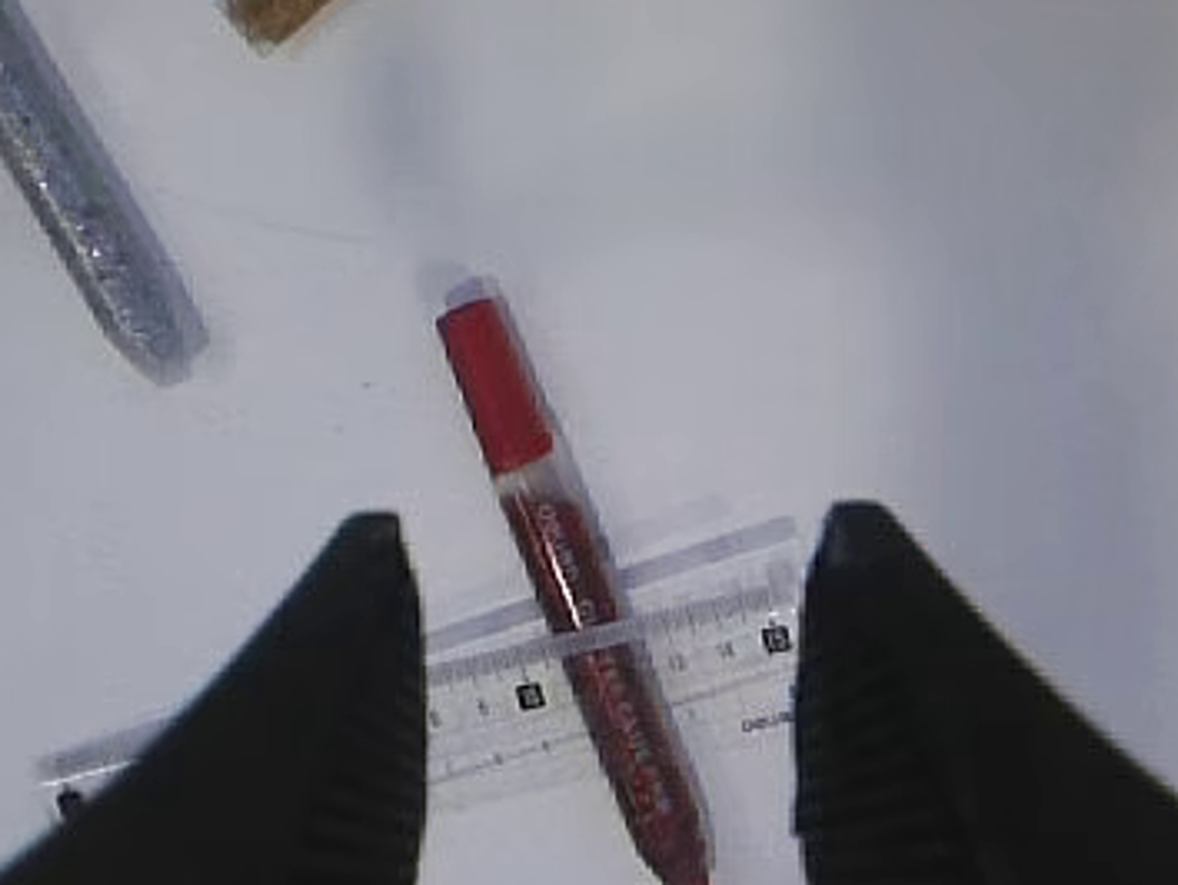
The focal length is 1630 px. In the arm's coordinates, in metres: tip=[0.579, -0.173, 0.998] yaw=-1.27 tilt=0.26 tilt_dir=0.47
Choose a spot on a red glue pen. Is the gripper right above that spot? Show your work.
Red glue pen: at (567, 597)
Where the gripper would land: (627, 163)
Error right in the image ≈ -0.011 m
Error up in the image ≈ -0.082 m
Image right, in the arm's axes = (cos(yaw), sin(yaw)) = (cos(-1.27), sin(-1.27)) = (0.296, -0.955)
Image up, in the arm's axes = (-sin(yaw), cos(yaw)) = (0.955, 0.296)
Move = error right × image right + error up × image up = -0.011 × (0.296, -0.955) + (-0.082) × (0.955, 0.296) = (-0.082, -0.014) m
Target = tip + move = (0.579, -0.173) + (-0.082, -0.014) = (0.497, -0.187) m
Distance to move = √((-0.082)² + (-0.014)²) = 0.083 m
Lined up (within 0.02 m)? 0.083 ≥ 0.02, so no
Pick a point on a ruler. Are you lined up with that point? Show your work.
Ruler: at (727, 650)
Where the gripper would land: (627, 163)
Error right in the image ≈ 0.021 m
Error up in the image ≈ -0.092 m
Image right, in the arm's axes = (cos(yaw), sin(yaw)) = (cos(-1.27), sin(-1.27)) = (0.296, -0.955)
Image up, in the arm's axes = (-sin(yaw), cos(yaw)) = (0.955, 0.296)
Move = error right × image right + error up × image up = 0.021 × (0.296, -0.955) + (-0.092) × (0.955, 0.296) = (-0.082, -0.047) m
Target = tip + move = (0.579, -0.173) + (-0.082, -0.047) = (0.497, -0.220) m
Distance to move = √((-0.082)² + (-0.047)²) = 0.095 m
Lined up (within 0.02 m)? 0.095 ≥ 0.02, so no
